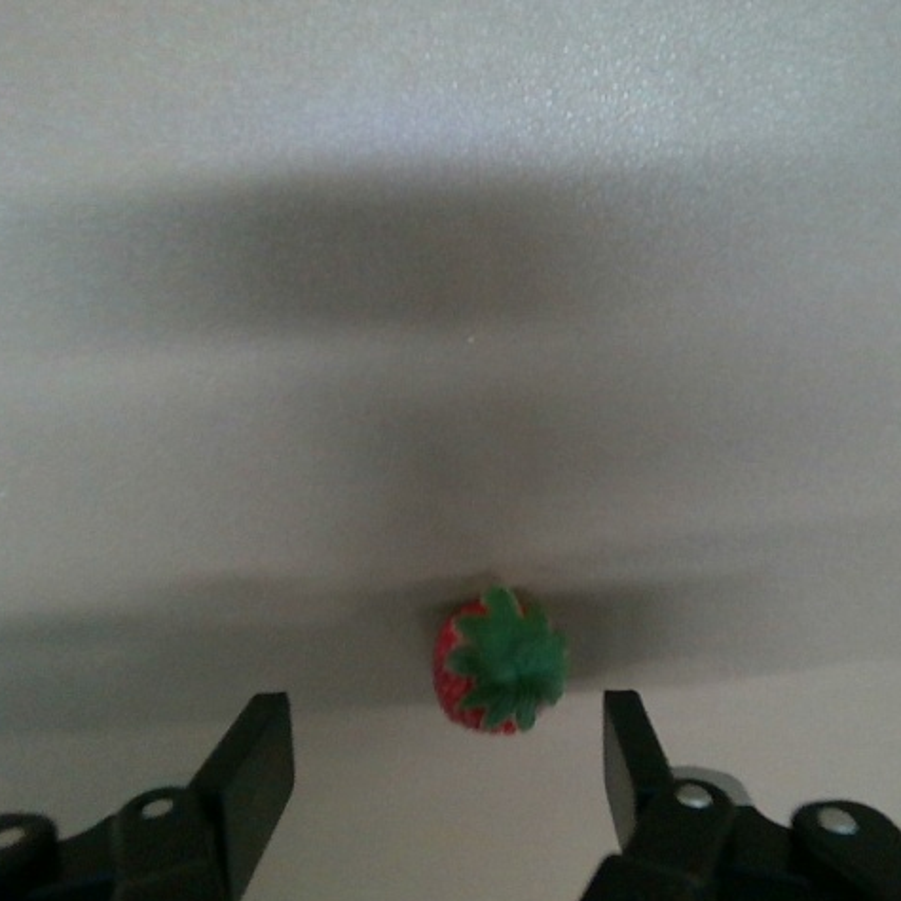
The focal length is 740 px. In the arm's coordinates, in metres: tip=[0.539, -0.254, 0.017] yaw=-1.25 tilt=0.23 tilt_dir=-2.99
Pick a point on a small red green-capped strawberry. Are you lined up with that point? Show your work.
Small red green-capped strawberry: pixel (501, 655)
Where the gripper would land: (450, 706)
Offset right in the image ≈ 0.012 m
Offset up in the image ≈ 0.012 m
Image right, in the arm's axes = (cos(yaw), sin(yaw)) = (cos(-1.25), sin(-1.25)) = (0.315, -0.949)
Image up, in the arm's axes = (-sin(yaw), cos(yaw)) = (0.949, 0.315)
Move = offset right × image right + offset up × image up = 0.012 × (0.315, -0.949) + 0.012 × (0.949, 0.315) = (0.015, -0.008) m
Goal = tip + move = (0.539, -0.254) + (0.015, -0.008) = (0.554, -0.262) m
Length of the move = √(0.015² + (-0.008)²) = 0.017 m
Lined up (within 0.02 m)? 0.017 < 0.02, so yes
